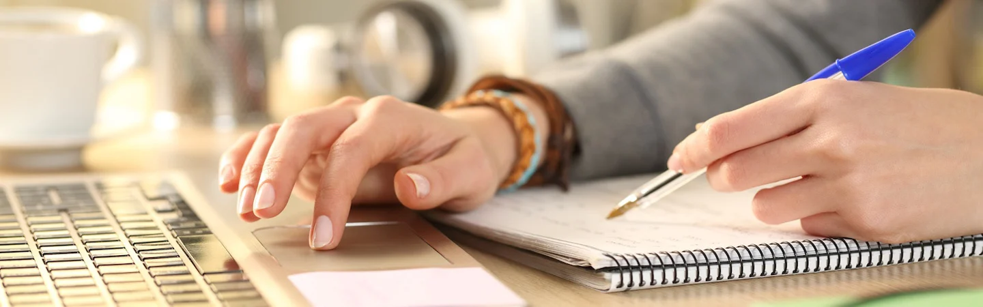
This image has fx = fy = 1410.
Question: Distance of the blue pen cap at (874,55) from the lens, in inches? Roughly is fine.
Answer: 24 in, roughly.

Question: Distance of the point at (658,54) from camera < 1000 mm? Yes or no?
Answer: Yes.

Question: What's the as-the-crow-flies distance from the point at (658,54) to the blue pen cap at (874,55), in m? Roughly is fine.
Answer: Straight line: 0.24 m.

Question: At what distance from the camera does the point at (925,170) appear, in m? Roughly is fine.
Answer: Looks like 0.60 m.

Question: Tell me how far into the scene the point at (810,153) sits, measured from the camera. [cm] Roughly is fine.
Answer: About 60 cm.

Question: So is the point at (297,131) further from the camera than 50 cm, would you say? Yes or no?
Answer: Yes.

